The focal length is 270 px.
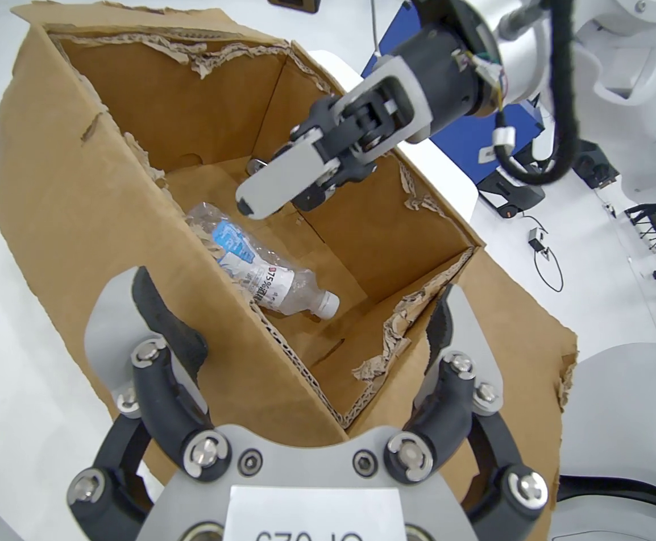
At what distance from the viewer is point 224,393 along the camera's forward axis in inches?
5.21

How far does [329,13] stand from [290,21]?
972mm

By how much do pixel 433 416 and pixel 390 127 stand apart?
140 mm

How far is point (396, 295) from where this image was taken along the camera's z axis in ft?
1.09

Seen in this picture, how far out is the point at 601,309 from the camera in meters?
2.64

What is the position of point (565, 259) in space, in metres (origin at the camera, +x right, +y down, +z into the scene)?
(2.384, -0.113, 2.785)

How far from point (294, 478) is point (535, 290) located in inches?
104.43

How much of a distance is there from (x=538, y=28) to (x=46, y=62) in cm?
26.7

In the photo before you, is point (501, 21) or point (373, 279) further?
point (373, 279)

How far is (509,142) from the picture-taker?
0.15 metres

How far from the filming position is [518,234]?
2507 mm

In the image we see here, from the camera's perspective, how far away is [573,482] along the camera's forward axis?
0.32m

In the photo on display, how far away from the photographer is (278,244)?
34.8 centimetres

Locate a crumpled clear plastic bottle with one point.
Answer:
[264, 277]

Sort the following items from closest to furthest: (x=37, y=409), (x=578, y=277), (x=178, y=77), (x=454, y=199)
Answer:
(x=37, y=409) → (x=178, y=77) → (x=454, y=199) → (x=578, y=277)

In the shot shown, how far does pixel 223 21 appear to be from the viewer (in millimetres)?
255

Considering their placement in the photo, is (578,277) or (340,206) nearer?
(340,206)

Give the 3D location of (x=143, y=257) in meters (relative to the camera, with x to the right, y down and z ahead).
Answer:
(-0.092, -0.006, 0.127)
